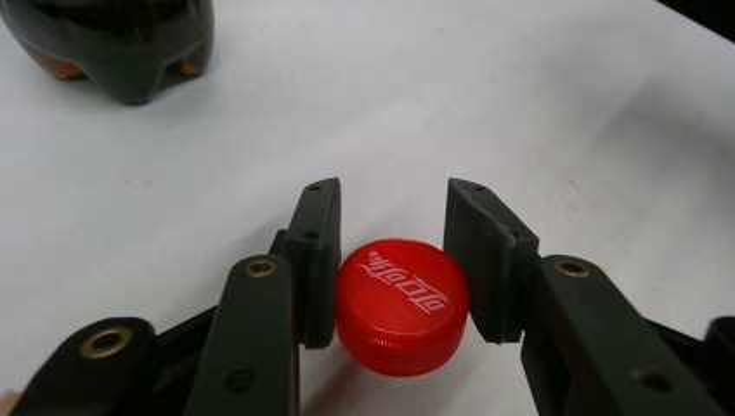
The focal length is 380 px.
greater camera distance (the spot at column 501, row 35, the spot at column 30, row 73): the spot at column 501, row 35
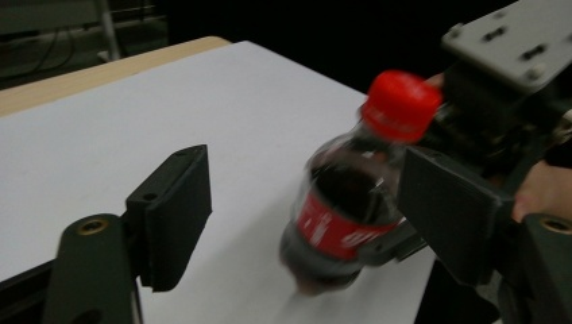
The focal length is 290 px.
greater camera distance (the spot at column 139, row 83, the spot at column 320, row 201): the spot at column 139, row 83
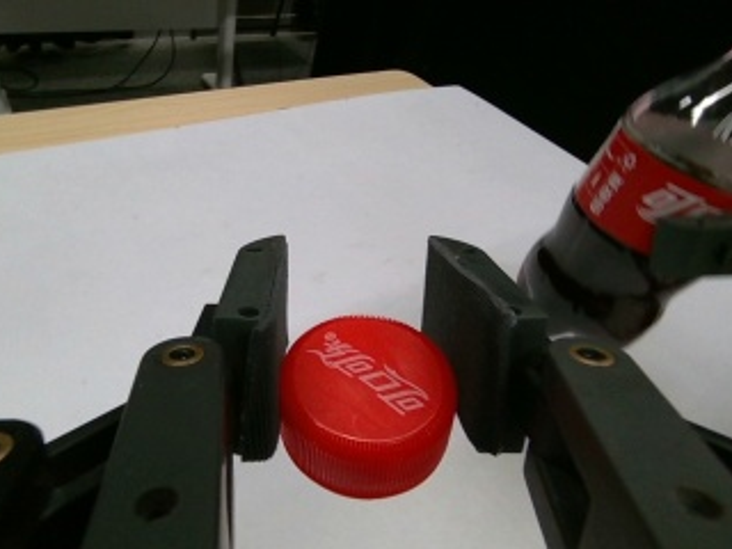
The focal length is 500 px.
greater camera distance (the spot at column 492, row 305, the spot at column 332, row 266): the spot at column 332, row 266
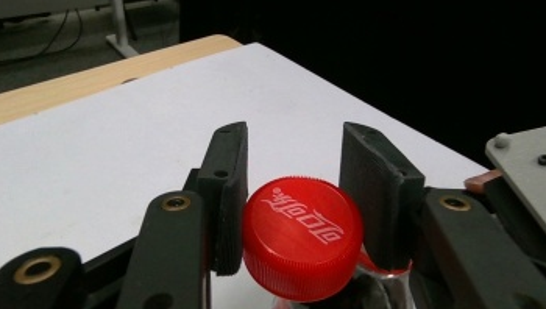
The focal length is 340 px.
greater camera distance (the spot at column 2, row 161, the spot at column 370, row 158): the spot at column 2, row 161
